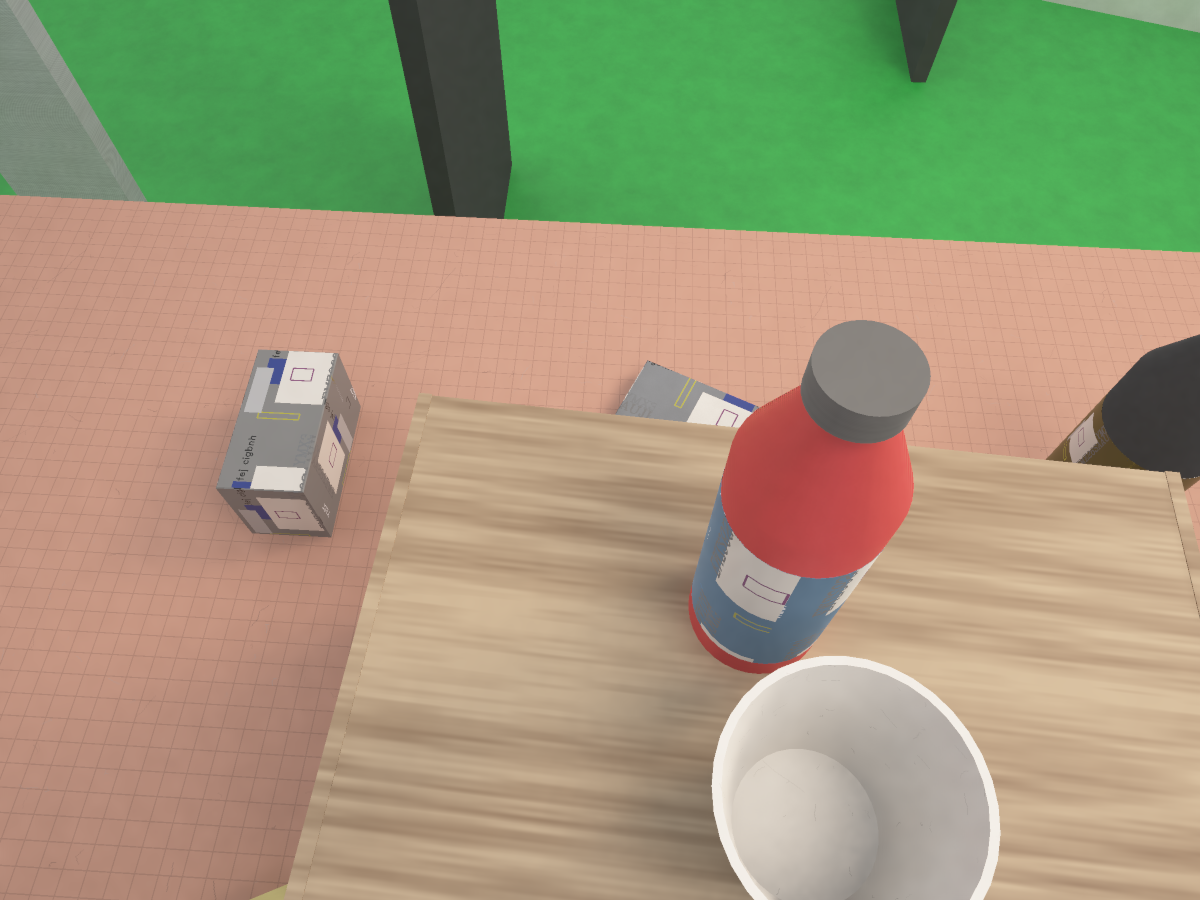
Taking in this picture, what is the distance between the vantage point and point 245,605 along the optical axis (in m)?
0.646

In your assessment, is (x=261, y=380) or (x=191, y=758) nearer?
(x=191, y=758)

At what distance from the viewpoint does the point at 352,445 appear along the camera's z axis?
716 millimetres

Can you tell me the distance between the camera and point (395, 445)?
717 mm

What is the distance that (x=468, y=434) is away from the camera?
41.8 cm

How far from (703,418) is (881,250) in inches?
10.93

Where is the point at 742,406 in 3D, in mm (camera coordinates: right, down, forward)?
(118, -36, 713)

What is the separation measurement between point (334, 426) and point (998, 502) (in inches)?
18.67

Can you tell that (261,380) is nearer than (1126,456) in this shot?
No

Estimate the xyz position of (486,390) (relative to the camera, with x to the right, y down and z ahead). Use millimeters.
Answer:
(-98, -51, 745)

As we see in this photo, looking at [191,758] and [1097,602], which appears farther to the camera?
[191,758]

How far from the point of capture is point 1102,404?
0.565 meters

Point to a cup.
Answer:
(853,789)

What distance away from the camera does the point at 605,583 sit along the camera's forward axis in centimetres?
38.1

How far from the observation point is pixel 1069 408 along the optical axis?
74.2cm

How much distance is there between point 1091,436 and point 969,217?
1.635m

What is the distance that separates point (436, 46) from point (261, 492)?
0.872m

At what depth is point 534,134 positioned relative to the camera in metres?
2.145
